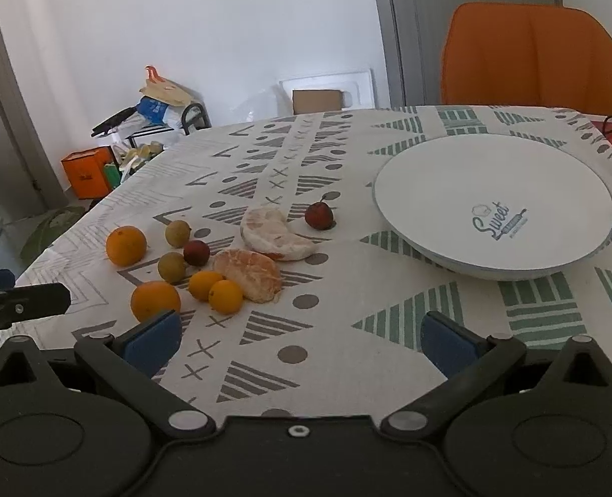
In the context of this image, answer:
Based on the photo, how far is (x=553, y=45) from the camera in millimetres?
604

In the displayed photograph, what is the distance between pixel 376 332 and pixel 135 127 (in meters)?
2.09

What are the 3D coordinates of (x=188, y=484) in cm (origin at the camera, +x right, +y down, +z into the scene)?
(-1.6, 3.4, 4.3)

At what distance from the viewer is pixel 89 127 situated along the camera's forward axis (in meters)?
2.21

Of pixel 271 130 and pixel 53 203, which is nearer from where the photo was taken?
pixel 271 130

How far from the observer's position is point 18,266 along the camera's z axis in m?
1.30

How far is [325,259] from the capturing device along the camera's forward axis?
30.3cm

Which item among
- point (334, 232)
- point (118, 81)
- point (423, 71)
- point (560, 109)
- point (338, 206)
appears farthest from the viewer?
point (118, 81)

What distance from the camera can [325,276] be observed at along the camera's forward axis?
288mm

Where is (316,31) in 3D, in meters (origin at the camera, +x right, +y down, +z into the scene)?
(0.054, -1.019, 1.559)

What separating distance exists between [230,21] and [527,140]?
175.4 cm

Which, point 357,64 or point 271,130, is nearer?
point 271,130

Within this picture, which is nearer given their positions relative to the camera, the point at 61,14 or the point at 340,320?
the point at 340,320

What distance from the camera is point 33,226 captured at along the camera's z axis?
2.25 metres

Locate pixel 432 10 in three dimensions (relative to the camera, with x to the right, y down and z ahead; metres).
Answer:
(0.570, -1.043, 1.350)

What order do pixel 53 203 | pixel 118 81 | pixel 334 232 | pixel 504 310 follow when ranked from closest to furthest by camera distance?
pixel 504 310, pixel 334 232, pixel 118 81, pixel 53 203

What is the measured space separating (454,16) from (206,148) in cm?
59.2

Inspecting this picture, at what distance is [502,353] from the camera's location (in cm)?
7.8

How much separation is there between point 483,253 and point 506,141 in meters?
0.15

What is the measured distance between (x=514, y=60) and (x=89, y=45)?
2.33 meters

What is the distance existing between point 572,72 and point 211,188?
78.4cm

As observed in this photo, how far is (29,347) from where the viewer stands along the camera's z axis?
0.07 metres

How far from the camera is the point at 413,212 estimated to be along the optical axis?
1.001 feet
